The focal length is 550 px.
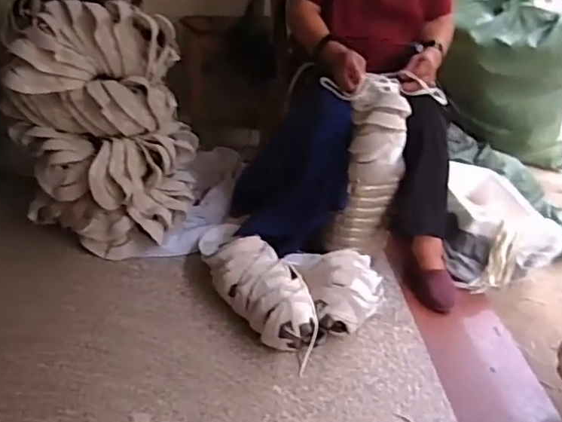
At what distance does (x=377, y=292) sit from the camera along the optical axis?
126.4cm

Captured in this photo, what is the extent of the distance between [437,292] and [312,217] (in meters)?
0.366

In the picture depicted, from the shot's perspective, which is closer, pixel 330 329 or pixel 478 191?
pixel 330 329

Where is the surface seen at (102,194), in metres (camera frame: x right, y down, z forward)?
(-0.435, -0.038, 1.305)

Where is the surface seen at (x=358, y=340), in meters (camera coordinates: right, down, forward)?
(0.175, 0.297, 1.232)

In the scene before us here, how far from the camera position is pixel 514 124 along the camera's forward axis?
83.09 inches

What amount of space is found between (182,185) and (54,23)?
494 mm

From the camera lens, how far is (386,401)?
109.5cm

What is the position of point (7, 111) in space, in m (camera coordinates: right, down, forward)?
(-0.690, -0.248, 1.357)

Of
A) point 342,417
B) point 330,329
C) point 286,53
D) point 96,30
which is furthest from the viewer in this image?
point 286,53

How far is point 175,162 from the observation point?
1.497m

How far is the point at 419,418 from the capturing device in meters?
1.064

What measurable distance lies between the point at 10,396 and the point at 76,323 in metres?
0.227

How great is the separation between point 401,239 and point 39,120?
3.137 feet

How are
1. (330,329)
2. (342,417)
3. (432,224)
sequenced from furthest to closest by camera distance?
1. (432,224)
2. (330,329)
3. (342,417)

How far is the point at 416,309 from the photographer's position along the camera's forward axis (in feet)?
4.619

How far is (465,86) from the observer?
2.116m

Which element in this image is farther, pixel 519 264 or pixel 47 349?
pixel 519 264

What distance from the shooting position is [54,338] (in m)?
1.141

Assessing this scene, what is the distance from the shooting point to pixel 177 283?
131.5cm

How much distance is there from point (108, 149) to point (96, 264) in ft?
0.960

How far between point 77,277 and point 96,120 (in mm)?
397

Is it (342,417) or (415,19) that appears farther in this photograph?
(415,19)
